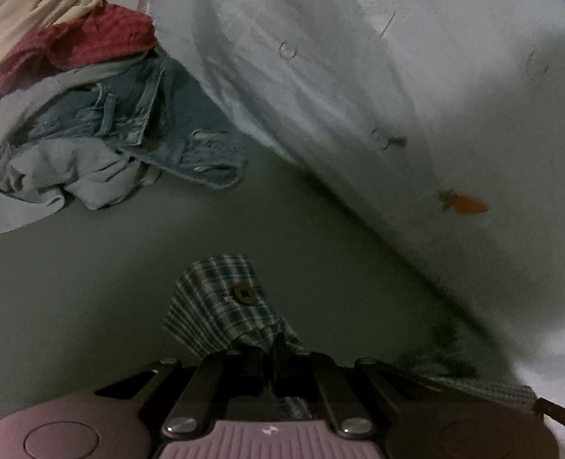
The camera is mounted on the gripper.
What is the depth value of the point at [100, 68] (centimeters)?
26.5 centimeters
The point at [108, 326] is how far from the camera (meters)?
0.216 meters
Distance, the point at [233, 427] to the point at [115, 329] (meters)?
0.217 meters
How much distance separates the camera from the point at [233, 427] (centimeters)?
5.4 centimeters
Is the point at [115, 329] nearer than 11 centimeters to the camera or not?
no
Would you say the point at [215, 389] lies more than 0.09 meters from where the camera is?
no
